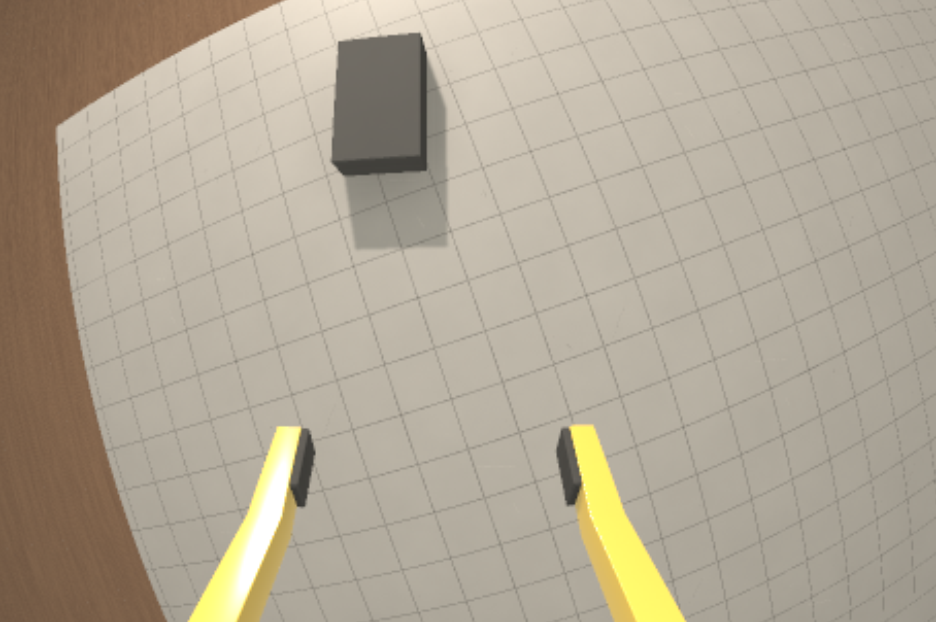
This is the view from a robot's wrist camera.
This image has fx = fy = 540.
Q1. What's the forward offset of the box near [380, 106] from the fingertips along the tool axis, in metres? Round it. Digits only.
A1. 0.30

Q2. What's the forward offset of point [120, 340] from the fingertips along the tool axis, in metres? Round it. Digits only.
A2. 0.24

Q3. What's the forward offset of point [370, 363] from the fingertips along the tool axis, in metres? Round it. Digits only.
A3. 0.20

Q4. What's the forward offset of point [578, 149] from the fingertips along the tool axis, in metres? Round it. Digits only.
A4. 0.29

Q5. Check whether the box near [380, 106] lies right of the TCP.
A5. No.

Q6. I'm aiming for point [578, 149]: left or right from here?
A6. right

